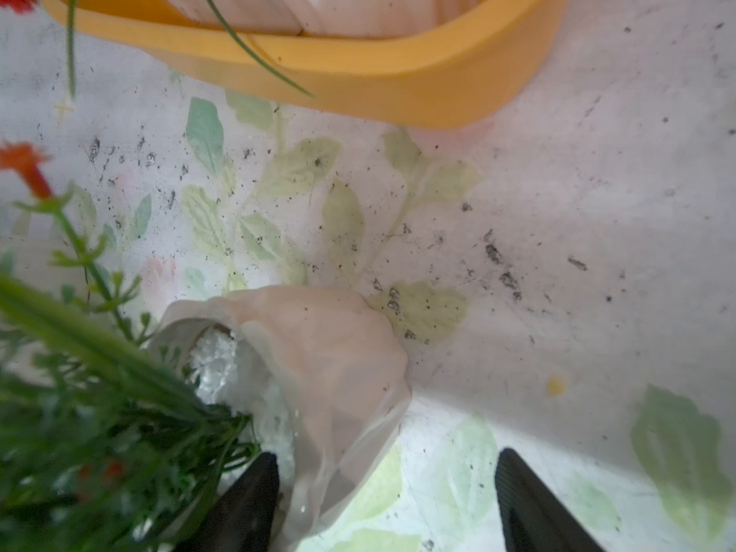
### how far r the fingers from the yellow tray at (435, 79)
Round it. Reply in plain English.
The gap from the gripper tips to the yellow tray is around 11 centimeters.

